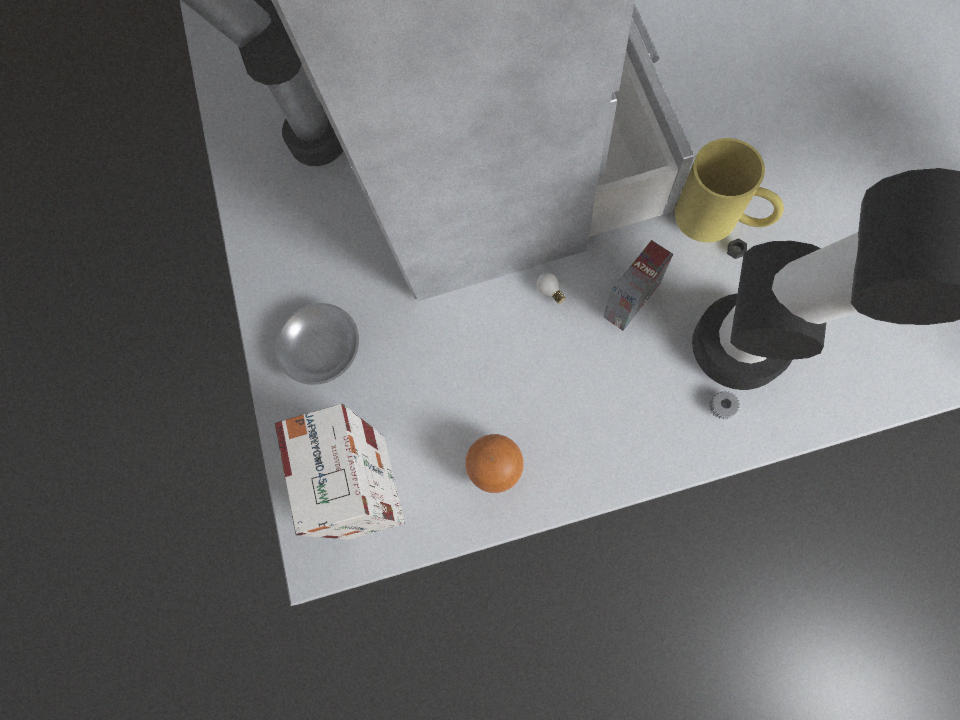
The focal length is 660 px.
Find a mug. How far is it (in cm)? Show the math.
Pixel: (726, 178)
Opposite edges: (709, 142), (733, 227)
Apparent span = √((733 - 709)² + (227 - 142)²) = 88 px
True span ≈ 9.7 cm
Distance = focal length × true span / apparent span = 660 × 9.7 / 88 = 72.7 cm
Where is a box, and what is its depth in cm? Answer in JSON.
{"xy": [337, 475], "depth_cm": 56.4}
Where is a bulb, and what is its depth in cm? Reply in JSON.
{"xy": [550, 287], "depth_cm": 75.5}
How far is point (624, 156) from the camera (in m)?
0.808
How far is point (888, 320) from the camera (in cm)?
50.1
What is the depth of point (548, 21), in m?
0.430
